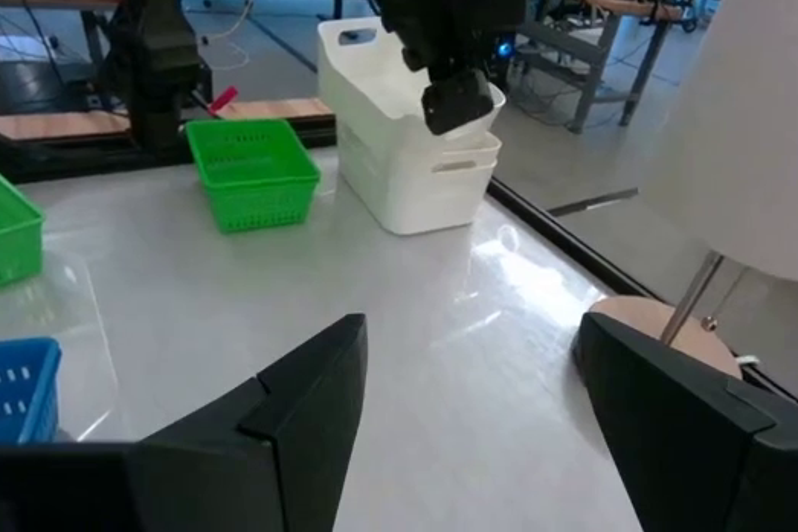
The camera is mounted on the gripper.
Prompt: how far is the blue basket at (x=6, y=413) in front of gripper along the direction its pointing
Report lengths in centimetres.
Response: 15.7 centimetres

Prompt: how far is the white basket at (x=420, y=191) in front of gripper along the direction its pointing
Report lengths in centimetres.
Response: 44.1 centimetres

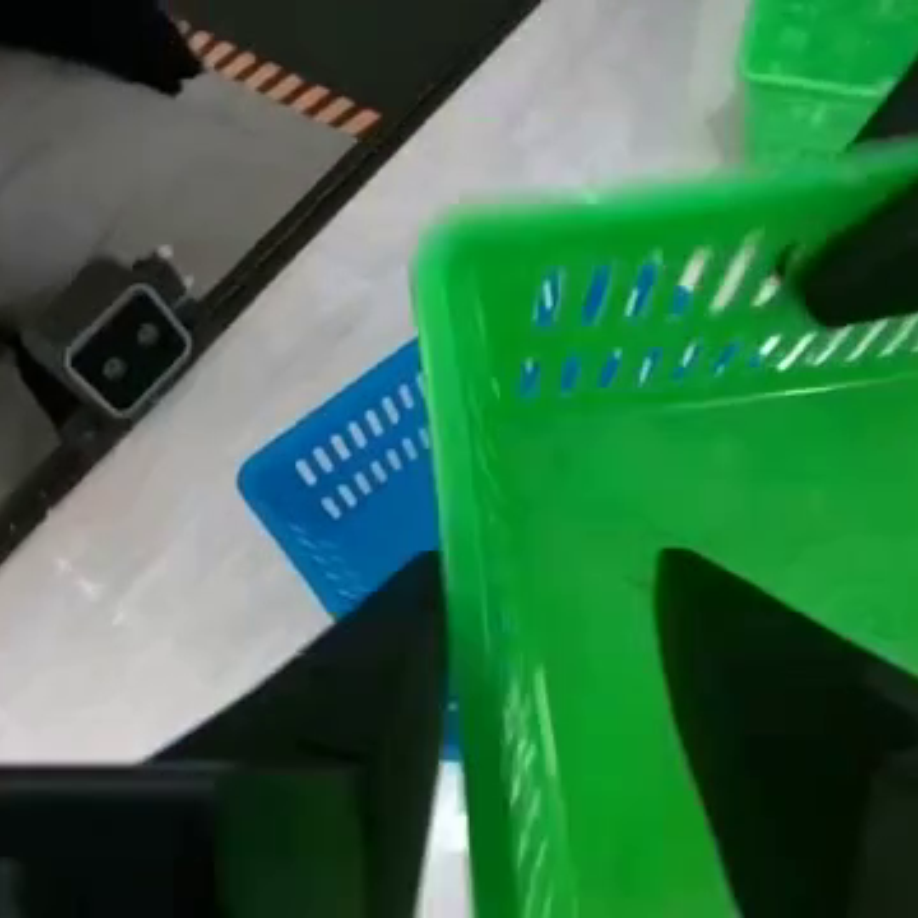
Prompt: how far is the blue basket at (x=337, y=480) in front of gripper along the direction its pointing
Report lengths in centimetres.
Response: 17.0 centimetres

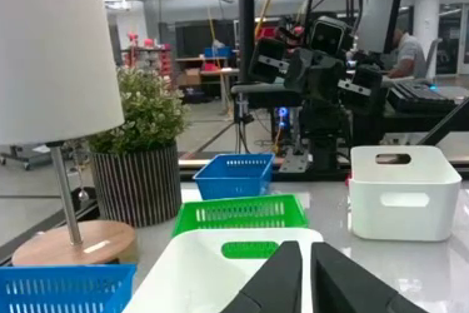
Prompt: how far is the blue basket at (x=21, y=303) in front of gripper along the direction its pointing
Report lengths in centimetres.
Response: 24.0 centimetres

